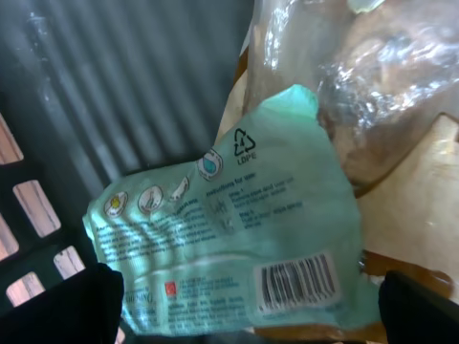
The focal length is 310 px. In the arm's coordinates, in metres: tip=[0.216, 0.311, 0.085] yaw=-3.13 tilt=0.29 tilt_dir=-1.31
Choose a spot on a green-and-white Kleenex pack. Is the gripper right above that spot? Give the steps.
Green-and-white Kleenex pack: at (226, 233)
Spot straight below the gripper: (249, 264)
Error right in the picture ≈ -0.009 m
Error up in the picture ≈ 0.008 m
Picture right, in the arm's axes = (cos(yaw), sin(yaw)) = (cos(-3.13), sin(-3.13)) = (-1.000, -0.012)
Picture up, in the arm's axes = (-sin(yaw), cos(yaw)) = (0.012, -1.000)
Move = error right × picture right + error up × picture up = -0.009 × (-1.000, -0.012) + 0.008 × (0.012, -1.000) = (0.009, -0.008) m
New position = tip + move = (0.216, 0.311) + (0.009, -0.008) = (0.225, 0.303) m
Length of the move = √(0.009² + (-0.008)²) = 0.012 m
Lined up (within 0.02 m)? 0.012 < 0.02, so yes
